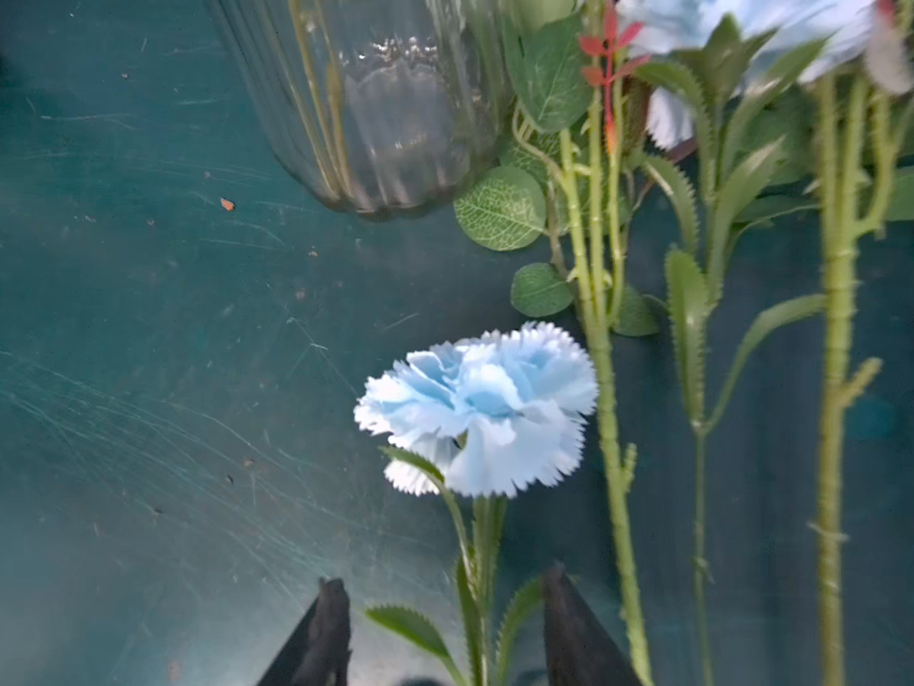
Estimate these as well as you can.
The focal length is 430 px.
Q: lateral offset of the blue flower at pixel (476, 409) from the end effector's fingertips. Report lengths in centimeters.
Right: 1.0 centimetres.
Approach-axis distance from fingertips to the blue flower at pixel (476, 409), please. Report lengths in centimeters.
Approximately 4.0 centimetres.
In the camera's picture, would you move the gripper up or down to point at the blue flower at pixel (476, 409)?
Up.
